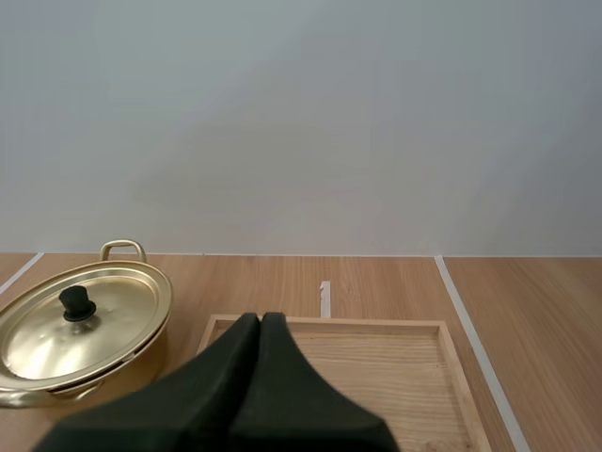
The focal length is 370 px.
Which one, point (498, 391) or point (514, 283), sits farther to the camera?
point (514, 283)

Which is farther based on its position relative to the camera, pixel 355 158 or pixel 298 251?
pixel 298 251

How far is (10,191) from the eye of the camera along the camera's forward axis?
0.512 metres

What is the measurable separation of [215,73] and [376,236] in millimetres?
297

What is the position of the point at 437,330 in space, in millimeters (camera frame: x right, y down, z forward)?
(145, 109, 391)

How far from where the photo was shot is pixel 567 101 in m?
0.403

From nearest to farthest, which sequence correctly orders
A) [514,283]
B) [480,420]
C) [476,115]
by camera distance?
[480,420] → [476,115] → [514,283]

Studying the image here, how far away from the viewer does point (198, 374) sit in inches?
2.87

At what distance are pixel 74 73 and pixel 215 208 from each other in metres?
0.225

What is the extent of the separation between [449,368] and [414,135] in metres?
0.261

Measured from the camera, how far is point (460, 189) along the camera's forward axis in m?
0.472

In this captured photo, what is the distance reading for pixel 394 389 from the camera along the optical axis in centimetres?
34.3

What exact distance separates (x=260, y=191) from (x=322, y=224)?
98 mm

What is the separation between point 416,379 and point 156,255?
408 millimetres

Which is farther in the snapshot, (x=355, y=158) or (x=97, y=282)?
(x=355, y=158)

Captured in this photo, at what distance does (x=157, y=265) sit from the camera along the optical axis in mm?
537

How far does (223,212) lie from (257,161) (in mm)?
95

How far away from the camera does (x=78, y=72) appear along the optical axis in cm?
41.1

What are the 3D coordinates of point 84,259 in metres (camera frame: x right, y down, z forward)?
(-0.336, 0.045, 0.555)

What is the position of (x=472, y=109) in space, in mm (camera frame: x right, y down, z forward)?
(193, -137, 412)

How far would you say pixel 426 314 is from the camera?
1.426 ft

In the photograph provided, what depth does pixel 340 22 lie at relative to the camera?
0.367 m

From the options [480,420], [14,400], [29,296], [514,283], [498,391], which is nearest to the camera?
[14,400]
